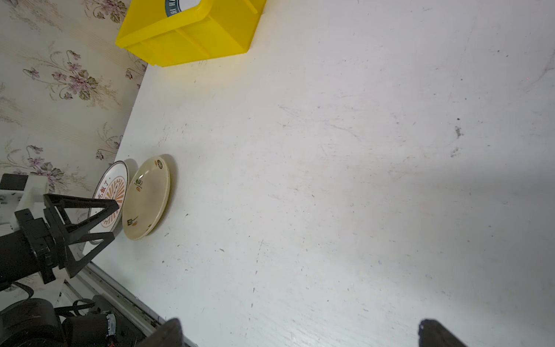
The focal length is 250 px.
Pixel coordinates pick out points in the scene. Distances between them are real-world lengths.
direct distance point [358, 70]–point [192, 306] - 36.1 cm.
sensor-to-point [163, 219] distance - 45.8 cm.
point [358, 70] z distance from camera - 29.3 cm.
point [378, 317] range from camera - 20.1 cm.
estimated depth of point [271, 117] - 36.1 cm.
